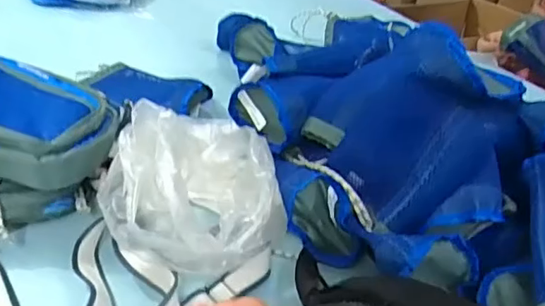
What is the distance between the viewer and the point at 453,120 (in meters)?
0.515

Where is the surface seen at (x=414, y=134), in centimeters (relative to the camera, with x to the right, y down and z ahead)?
(14.2, -1.9, 53.8)

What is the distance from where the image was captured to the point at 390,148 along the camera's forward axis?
1.827ft

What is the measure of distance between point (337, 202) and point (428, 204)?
0.291ft

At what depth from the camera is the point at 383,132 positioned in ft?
1.847

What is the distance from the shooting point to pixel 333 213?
54.0 cm

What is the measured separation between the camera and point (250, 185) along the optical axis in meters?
0.548

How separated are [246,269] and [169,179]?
13.5cm

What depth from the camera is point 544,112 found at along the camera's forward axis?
56.4cm

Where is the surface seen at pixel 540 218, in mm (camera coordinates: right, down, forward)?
(243, 59, 486)

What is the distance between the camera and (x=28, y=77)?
1.986 feet

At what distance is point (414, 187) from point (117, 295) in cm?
30.8

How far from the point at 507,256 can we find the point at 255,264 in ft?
0.816

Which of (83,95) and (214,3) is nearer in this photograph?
(83,95)

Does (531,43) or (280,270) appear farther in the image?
(531,43)

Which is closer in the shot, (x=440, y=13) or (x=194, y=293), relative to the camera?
(x=194, y=293)

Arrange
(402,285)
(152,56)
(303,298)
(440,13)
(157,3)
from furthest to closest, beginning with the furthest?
(440,13), (157,3), (152,56), (303,298), (402,285)

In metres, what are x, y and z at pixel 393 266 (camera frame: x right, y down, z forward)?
(0.110, 0.103, 0.486)

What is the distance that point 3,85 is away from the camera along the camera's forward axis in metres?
0.584

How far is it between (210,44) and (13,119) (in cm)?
56.2

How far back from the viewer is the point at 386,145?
0.560 metres

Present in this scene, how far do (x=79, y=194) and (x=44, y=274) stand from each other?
10.3 cm

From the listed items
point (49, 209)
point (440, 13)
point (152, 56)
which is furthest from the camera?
point (440, 13)
